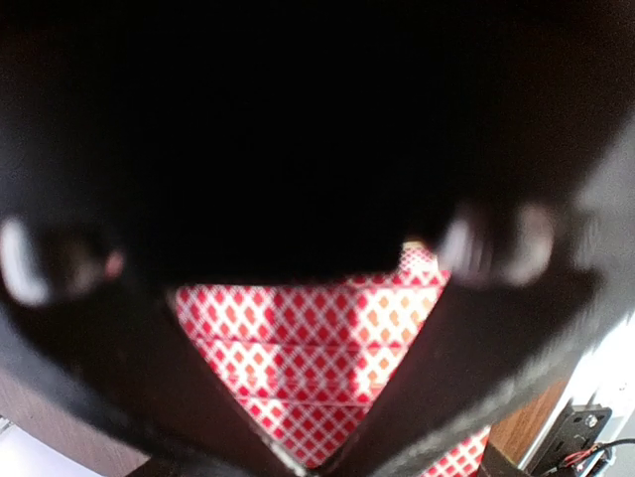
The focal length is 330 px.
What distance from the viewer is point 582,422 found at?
0.733 feet

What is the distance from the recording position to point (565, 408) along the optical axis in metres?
0.229

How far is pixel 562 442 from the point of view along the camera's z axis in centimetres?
23.0

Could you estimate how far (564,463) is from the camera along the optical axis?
0.234 metres

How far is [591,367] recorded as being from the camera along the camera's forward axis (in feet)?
0.711

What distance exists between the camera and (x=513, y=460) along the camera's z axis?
24.9 cm

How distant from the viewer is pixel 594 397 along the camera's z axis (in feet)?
0.738
